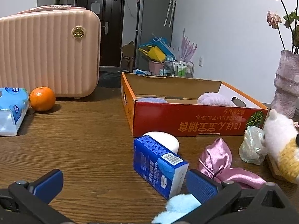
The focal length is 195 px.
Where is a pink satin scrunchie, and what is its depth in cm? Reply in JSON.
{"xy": [220, 162], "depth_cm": 22.7}
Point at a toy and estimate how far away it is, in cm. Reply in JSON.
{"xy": [287, 144], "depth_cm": 19.2}
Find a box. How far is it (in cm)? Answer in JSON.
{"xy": [189, 124], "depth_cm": 35.5}
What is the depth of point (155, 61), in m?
2.617
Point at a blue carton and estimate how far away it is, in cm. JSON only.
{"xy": [157, 168], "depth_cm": 22.1}
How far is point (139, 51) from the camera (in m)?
2.845
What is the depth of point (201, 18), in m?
1.746
